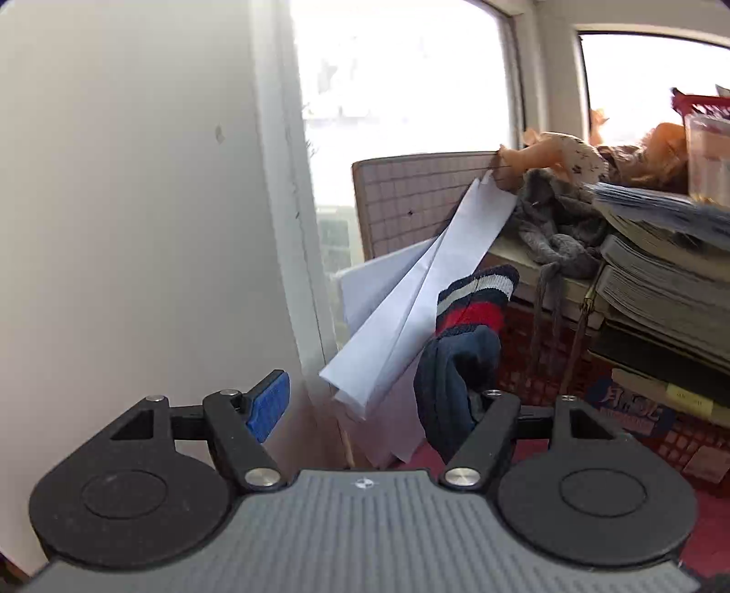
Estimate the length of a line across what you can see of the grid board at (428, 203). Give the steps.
True span ≈ 7.9 cm
Endpoints: (422, 153), (432, 237)
Span in the image = √((432 - 422)² + (237 - 153)²) = 85 px
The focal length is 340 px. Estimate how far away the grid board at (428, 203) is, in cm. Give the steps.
Depth = focal length × true span / span in the image = 340 × 7.9 / 85 = 31.6 cm
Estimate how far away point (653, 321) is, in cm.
19.0
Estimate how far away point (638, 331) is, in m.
0.20
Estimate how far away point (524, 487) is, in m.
0.05
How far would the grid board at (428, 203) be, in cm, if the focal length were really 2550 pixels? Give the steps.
Depth = focal length × true span / span in the image = 2550 × 7.9 / 85 = 237.0 cm
